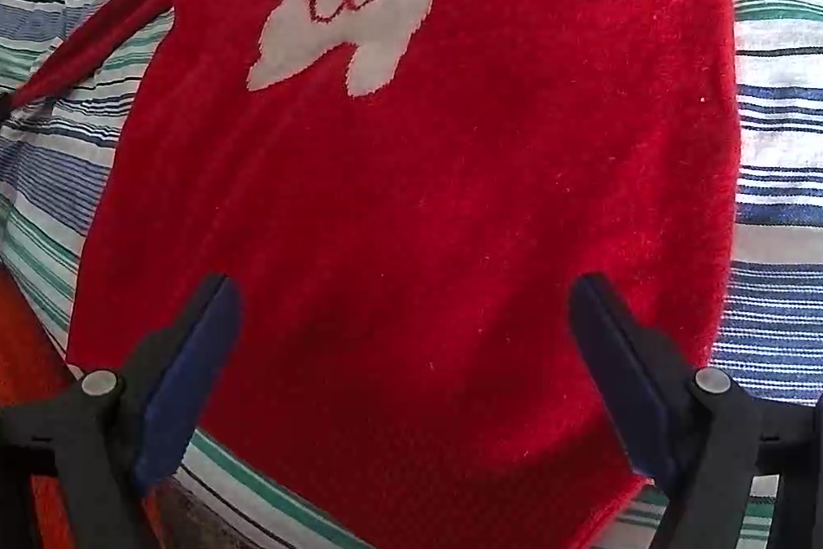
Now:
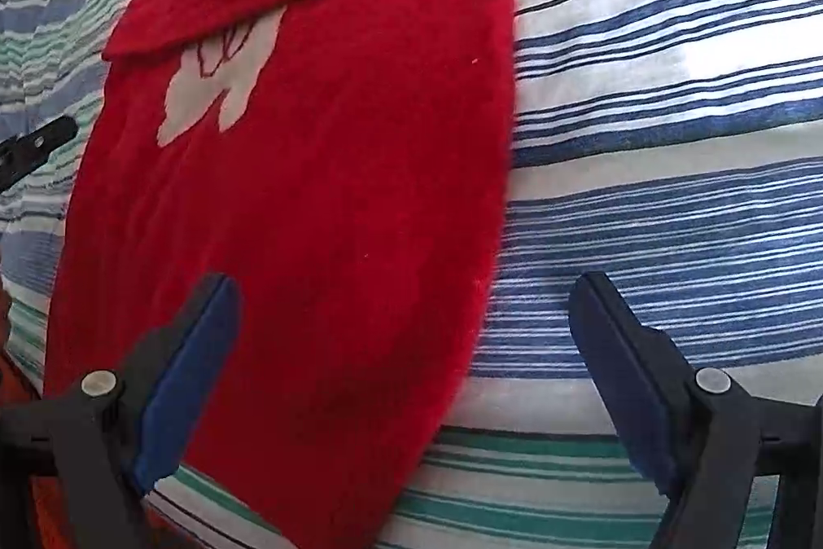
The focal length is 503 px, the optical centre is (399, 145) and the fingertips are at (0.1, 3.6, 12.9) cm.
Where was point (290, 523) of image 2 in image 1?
out of view
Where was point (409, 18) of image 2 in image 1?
[601, 20]
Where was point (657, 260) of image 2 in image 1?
out of view
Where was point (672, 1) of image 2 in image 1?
out of view
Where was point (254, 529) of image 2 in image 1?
out of view
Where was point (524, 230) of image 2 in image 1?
[734, 292]
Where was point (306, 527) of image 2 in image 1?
out of view
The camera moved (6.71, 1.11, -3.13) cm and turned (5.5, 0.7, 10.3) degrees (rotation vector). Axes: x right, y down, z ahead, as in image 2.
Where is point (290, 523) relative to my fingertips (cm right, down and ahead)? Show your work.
In image 1: out of view, so can't triangulate
Estimated depth ≈ 13.6 cm
Right of the camera ≈ -3.8 cm
Down from the camera ≈ 13.2 cm
Offset = (right, down, depth) - fingertips = (-3.8, 13.2, 13.6) - (0.1, 3.6, 12.9) = (-3.9, 9.6, 0.7) cm
If I closed now, would that point be between the fingertips? no
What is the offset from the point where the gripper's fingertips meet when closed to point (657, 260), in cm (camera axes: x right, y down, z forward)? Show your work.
In image 1: out of view, so can't triangulate
Estimated depth ≈ 12.2 cm
Right of the camera ≈ 7.1 cm
Down from the camera ≈ 3.1 cm
Offset = (right, down, depth) - fingertips = (7.1, 3.1, 12.2) - (0.1, 3.6, 12.9) = (7.0, -0.5, -0.7) cm
If I closed now, would that point be between the fingertips? no
